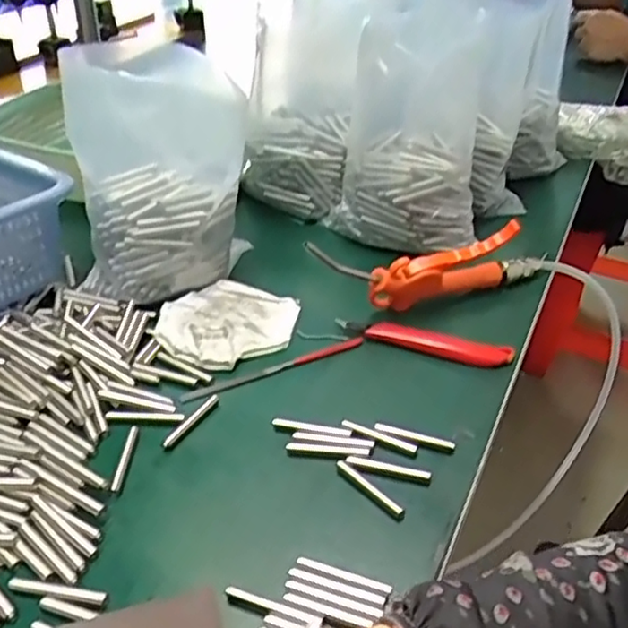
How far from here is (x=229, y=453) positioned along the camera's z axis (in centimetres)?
47.4

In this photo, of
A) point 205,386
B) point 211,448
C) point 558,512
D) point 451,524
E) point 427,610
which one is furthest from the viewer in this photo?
point 558,512

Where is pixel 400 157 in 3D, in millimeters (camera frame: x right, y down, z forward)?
(89, -161, 688)

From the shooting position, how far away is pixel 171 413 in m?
0.502

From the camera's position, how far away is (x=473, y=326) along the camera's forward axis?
2.184ft

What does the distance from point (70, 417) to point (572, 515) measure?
1169 millimetres

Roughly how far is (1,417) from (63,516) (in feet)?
0.377

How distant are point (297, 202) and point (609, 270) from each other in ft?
5.375

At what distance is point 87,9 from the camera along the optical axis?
3.560 feet

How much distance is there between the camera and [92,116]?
0.560m

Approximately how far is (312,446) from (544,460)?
129.1 cm

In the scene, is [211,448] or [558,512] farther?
[558,512]

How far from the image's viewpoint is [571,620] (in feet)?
0.902

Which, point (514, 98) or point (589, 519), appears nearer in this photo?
point (514, 98)

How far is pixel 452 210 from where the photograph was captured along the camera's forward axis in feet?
2.240

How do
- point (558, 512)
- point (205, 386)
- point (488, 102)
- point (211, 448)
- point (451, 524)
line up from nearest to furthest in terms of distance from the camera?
point (451, 524) → point (211, 448) → point (205, 386) → point (488, 102) → point (558, 512)

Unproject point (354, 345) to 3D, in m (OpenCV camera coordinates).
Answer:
(0.035, 0.027, 0.575)

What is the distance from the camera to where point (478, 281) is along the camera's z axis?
0.641 meters

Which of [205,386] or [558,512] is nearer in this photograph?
[205,386]

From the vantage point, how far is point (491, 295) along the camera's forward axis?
2.145 ft

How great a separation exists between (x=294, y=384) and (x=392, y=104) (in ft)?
1.050

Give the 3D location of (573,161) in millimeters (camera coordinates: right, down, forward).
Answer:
(356, -208, 909)

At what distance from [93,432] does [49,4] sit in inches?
37.64
